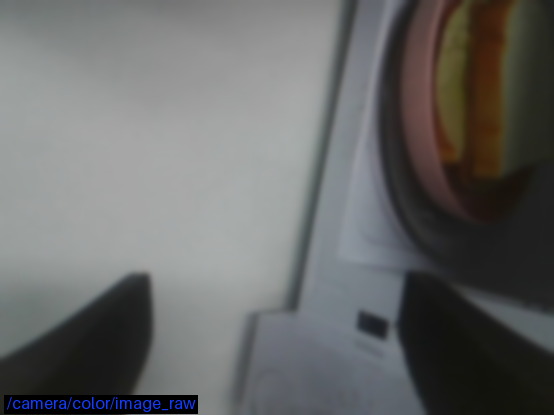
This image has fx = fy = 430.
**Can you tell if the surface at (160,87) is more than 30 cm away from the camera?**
Nope

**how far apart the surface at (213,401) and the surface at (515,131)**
29.0 cm

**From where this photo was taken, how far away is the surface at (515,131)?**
32.3 cm

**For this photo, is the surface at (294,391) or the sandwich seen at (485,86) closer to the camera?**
The surface at (294,391)

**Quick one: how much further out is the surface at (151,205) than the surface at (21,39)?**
4.7 cm

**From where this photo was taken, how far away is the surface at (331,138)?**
31.9 cm

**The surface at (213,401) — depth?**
29.6 cm

